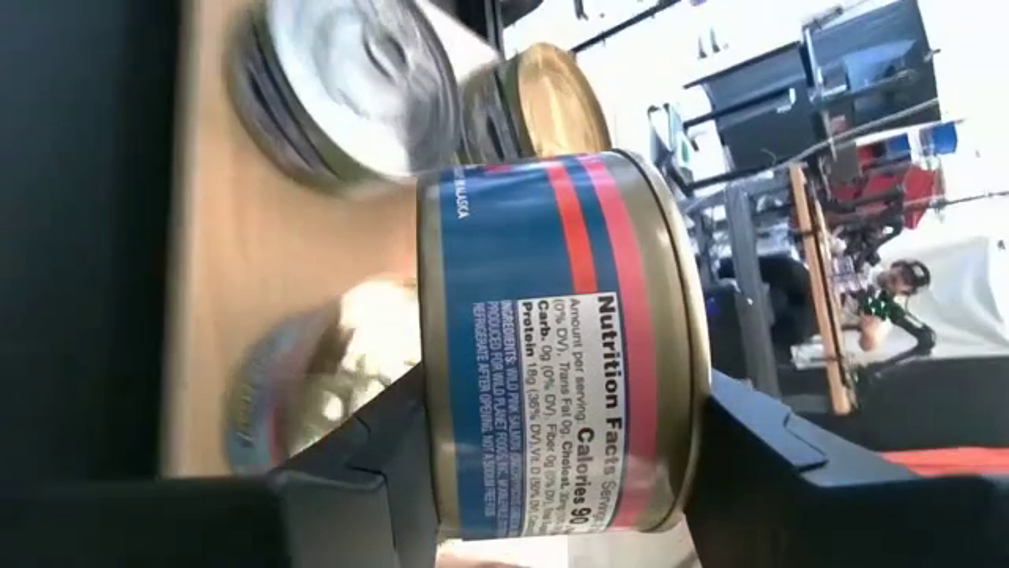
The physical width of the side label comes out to 1 inch.
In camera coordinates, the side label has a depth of 3 inches.
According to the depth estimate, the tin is 3 inches from the camera.
